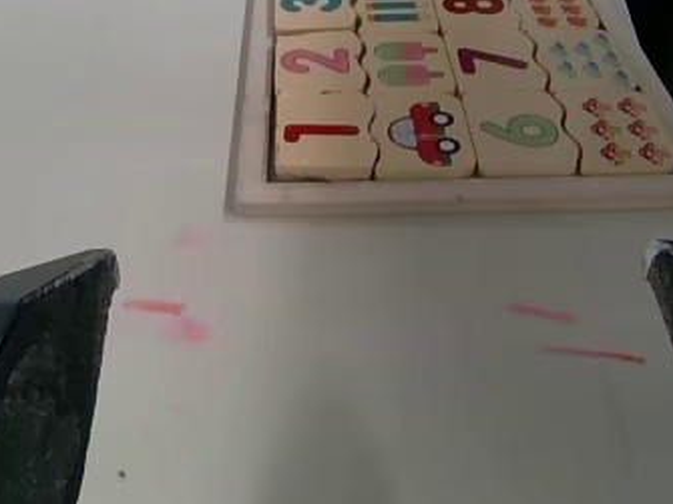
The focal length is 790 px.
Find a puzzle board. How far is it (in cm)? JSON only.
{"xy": [436, 61], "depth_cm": 25.3}
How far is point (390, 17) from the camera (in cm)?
27.6
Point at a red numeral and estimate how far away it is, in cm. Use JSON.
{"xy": [294, 131], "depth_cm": 22.5}
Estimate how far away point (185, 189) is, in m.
0.214
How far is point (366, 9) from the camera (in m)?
0.279
